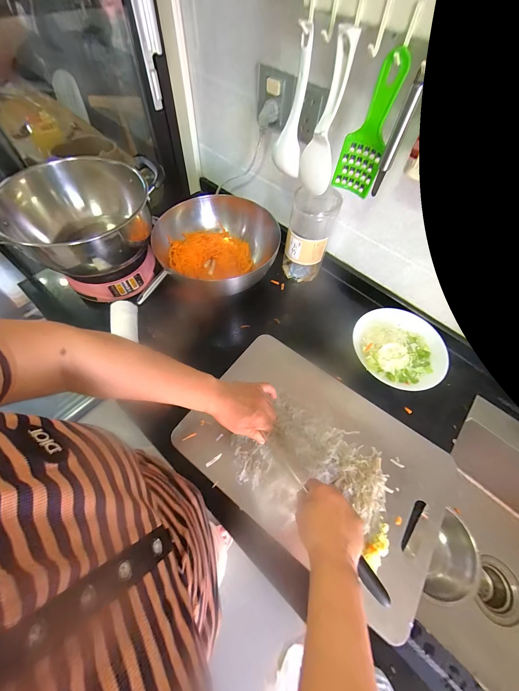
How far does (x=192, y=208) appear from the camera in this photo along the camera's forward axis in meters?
0.581

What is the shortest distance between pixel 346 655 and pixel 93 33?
1626mm

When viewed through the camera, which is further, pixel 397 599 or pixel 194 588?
pixel 397 599

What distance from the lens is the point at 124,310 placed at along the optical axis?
1.818 ft

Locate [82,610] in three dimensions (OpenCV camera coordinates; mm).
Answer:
(-99, 149, 142)

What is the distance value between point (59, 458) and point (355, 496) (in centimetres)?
42.2

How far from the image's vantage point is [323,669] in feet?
0.676

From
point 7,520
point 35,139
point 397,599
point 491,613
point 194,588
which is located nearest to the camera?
point 7,520

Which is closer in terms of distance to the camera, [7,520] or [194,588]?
[7,520]

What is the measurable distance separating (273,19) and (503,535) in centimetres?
113.5

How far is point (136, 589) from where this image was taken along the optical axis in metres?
0.173

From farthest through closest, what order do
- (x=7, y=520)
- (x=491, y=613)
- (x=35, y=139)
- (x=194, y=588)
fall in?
(x=35, y=139), (x=491, y=613), (x=194, y=588), (x=7, y=520)

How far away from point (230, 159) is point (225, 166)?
1.04 inches

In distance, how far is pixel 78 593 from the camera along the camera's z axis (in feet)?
0.474

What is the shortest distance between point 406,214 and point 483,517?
69.3 centimetres

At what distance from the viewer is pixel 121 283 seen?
0.564 m

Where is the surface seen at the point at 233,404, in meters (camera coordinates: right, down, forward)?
(-0.036, 0.082, 0.349)

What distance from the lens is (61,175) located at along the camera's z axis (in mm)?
531

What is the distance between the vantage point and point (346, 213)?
55.2cm

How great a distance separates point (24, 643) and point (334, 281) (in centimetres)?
73.5

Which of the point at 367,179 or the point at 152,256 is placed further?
the point at 152,256

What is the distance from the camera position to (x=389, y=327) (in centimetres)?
56.8

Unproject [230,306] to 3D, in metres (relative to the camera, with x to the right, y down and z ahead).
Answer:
(-0.075, -0.102, 0.657)
